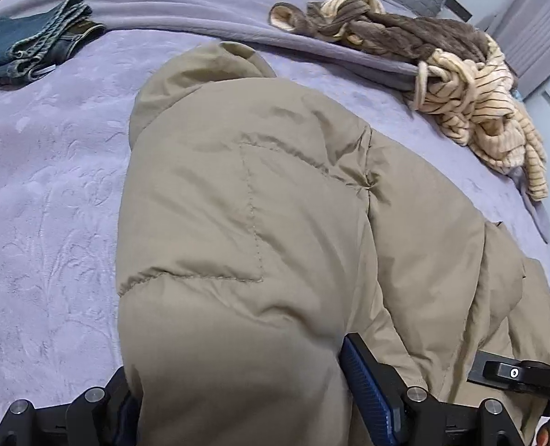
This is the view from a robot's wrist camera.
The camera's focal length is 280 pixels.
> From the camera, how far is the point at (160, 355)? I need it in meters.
0.067 m.
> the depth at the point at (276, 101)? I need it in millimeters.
120 mm.
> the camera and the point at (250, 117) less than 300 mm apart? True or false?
True.
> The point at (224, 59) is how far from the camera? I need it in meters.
0.135 m.
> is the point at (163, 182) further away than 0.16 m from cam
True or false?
False.
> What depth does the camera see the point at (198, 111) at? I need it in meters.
0.115 m.
